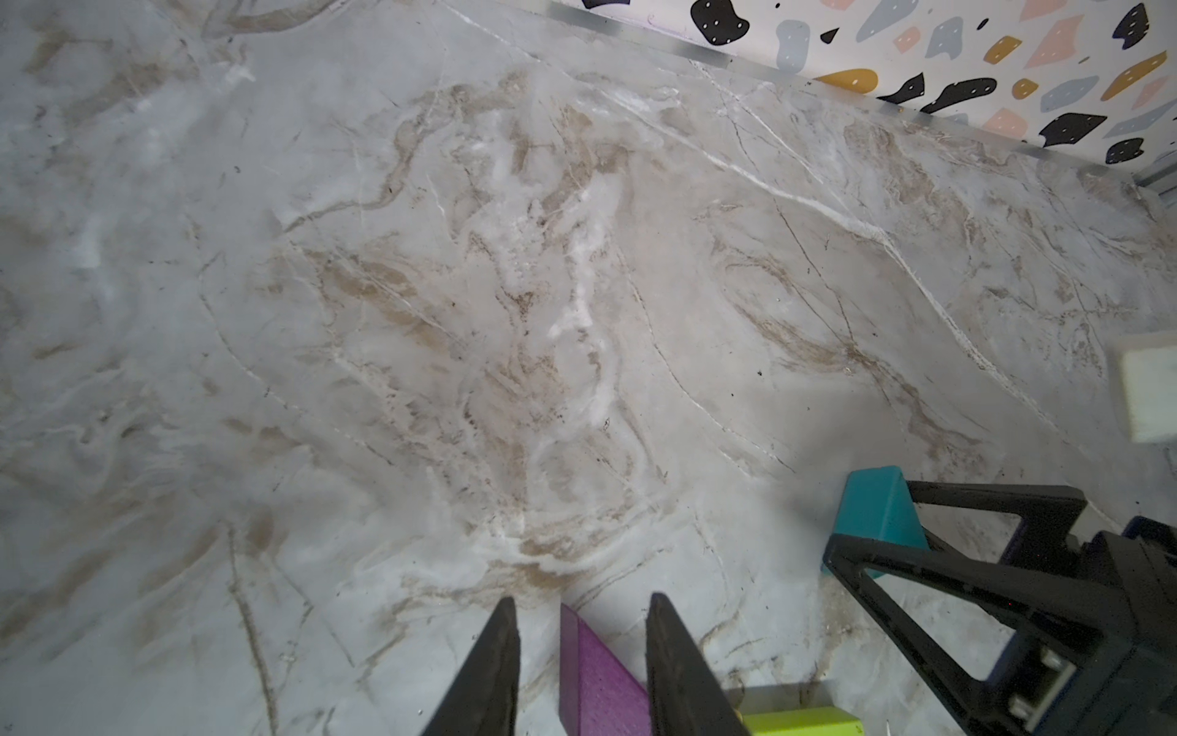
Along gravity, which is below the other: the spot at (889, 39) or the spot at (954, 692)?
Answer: spot at (889, 39)
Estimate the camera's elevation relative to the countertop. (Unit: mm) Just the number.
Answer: 190
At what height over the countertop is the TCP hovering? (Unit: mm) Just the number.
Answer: 88
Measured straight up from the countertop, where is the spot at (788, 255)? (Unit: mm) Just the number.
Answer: 0
